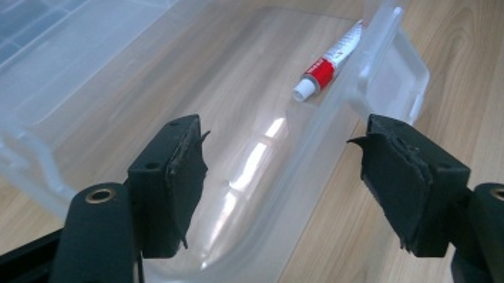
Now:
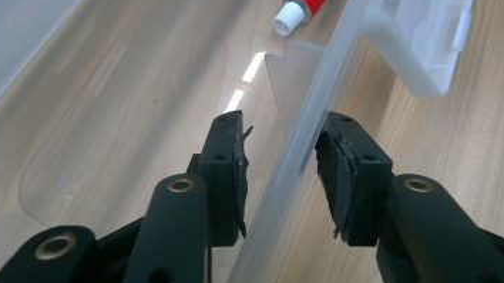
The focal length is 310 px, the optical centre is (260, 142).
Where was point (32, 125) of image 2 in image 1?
[104, 151]
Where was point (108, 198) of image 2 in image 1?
hidden
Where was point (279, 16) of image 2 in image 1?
[297, 88]
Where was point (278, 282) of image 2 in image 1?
[280, 279]
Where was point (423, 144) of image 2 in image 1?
hidden
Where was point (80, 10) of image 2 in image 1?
[149, 72]
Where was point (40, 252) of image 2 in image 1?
on the gripper
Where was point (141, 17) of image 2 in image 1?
[195, 81]
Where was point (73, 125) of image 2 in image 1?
[135, 153]
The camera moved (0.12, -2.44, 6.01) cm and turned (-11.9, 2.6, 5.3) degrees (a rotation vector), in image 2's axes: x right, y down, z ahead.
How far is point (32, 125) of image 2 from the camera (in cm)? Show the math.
In image 1: (104, 151)
Lens distortion: small
With the camera's turn undone = (104, 151) rotated by (11.9, -2.6, -5.3) degrees = (83, 101)
Disparity in x = 83 - 32 = 51 px
Pixels from centre = 83 - 260 = -177 px
Depth = (focal length × move right - pixels from centre × move ahead) / disparity = (310 × 0.12 - (-177) × 6.01) / 51 = (37.2 - (-1063.77)) / 51 = 1100.97 / 51 = 21.6 cm
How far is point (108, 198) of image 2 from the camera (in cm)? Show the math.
In image 1: hidden, so can't triangulate
Estimated depth ≈ 18.3 cm
